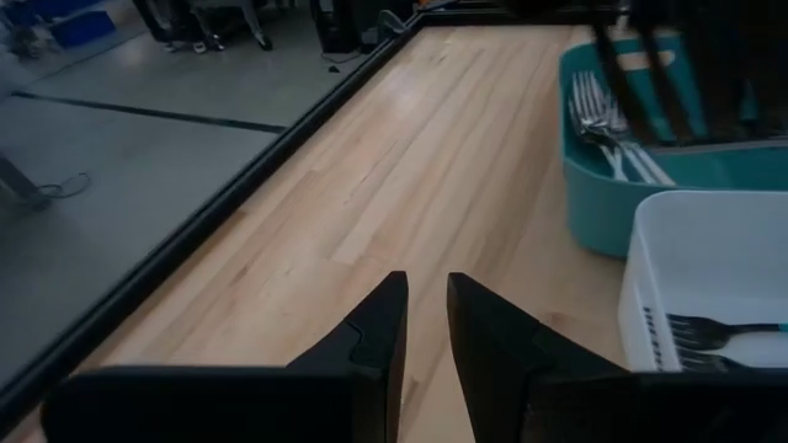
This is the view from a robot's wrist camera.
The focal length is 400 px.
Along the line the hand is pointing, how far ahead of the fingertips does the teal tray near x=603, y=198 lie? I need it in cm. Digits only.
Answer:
14.7
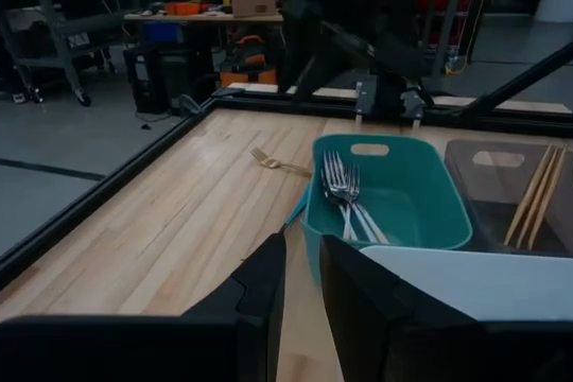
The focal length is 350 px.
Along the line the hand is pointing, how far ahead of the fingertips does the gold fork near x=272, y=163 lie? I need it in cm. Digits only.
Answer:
43.6
